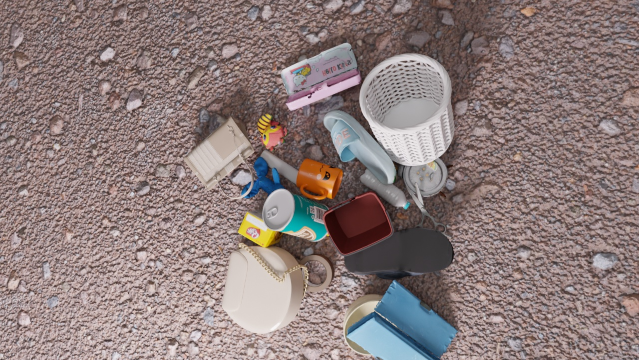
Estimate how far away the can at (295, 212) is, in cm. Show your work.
Edge pixels: (261, 212), (327, 230)
Real size ≈ 16.5 cm
Apparent size = √((327 − 261)² + (230 − 212)²) = 68 px
Focal length ≈ 460 px
Distance from the camera = focal length × real size / apparent size = 460 × 16.5 / 68 = 111.6 cm
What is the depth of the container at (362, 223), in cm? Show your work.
Edge pixels: (329, 236), (385, 210)
Real size ≈ 14.4 cm
Apparent size = √((385 − 329)² + (236 − 210)²) = 62 px
Distance from the camera = focal length × real size / apparent size = 460 × 14.4 / 62 = 106.8 cm
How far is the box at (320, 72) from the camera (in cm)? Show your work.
Edge pixels: (286, 90), (356, 61)
Real size ≈ 19.3 cm
Apparent size = √((356 − 286)² + (90 − 61)²) = 76 px
Distance from the camera = focal length × real size / apparent size = 460 × 19.3 / 76 = 116.8 cm
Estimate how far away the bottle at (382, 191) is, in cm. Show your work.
Edge pixels: (363, 173), (409, 206)
Real size ≈ 13.8 cm
Apparent size = √((409 − 363)² + (206 − 173)²) = 57 px
Distance from the camera = focal length × real size / apparent size = 460 × 13.8 / 57 = 111.4 cm
